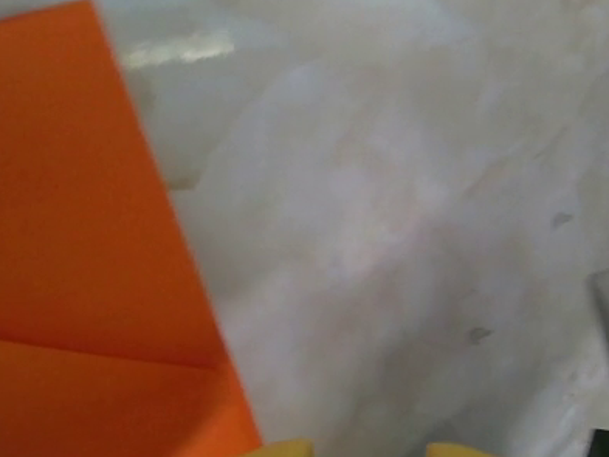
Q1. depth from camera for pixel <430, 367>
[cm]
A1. Pixel <430, 367> sits about 16.2 cm away.

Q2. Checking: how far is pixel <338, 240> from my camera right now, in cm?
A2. Roughly 13.1 cm.

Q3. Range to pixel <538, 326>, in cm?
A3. Estimated at 20.0 cm.

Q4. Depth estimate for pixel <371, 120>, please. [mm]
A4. Approximately 131 mm.

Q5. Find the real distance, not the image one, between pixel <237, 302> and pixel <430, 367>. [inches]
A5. Somewhere around 2.7 in.

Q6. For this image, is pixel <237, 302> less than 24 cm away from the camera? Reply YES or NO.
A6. YES

